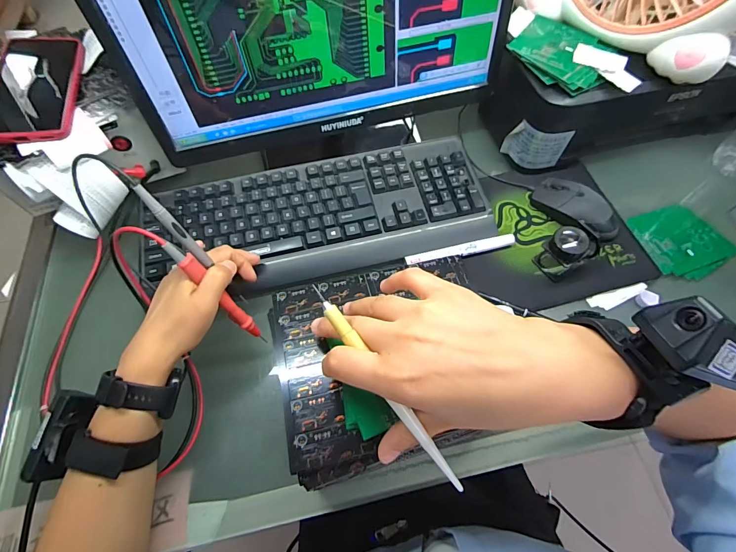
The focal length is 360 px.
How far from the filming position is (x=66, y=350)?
0.40m

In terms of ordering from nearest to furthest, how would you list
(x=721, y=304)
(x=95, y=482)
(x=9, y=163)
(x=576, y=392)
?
(x=576, y=392)
(x=95, y=482)
(x=9, y=163)
(x=721, y=304)

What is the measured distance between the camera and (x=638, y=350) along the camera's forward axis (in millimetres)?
193

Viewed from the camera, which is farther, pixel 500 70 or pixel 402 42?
pixel 500 70

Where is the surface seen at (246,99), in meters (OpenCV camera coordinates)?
(-0.140, -0.203, 0.418)

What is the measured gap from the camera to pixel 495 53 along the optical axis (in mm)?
466

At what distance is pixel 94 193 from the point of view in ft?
1.33

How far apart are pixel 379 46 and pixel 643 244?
1.360 feet

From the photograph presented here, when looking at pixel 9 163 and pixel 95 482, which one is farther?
pixel 9 163

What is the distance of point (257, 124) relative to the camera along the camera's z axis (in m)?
0.44

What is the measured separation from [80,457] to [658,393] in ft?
1.29

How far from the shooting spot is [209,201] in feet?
1.49

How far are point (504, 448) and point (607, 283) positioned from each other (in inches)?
9.48

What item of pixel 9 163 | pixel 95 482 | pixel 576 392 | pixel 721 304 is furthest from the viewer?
pixel 721 304

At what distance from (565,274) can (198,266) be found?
0.41 metres

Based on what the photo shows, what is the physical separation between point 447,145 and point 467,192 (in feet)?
0.29

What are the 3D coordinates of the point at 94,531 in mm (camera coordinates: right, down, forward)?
(-202, 188, 268)

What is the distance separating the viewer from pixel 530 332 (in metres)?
0.20

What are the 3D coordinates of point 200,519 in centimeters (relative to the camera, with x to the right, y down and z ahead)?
(-15.4, 22.4, 33.4)

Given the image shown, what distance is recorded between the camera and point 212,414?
37.2cm

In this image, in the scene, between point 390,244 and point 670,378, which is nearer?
point 670,378

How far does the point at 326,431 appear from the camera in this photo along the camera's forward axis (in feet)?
0.84

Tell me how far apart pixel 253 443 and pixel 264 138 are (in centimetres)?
40.1
